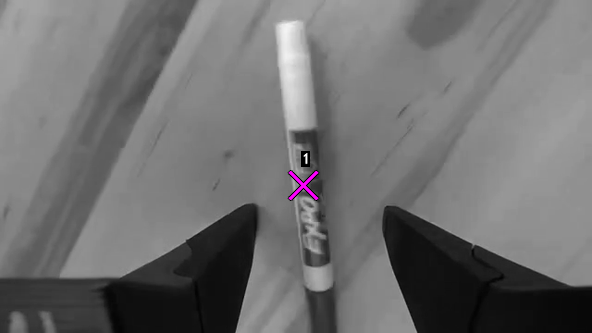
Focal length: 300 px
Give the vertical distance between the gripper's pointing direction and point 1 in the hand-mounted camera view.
Around 17 mm up, I think.
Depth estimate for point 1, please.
I'd estimate 98 mm.
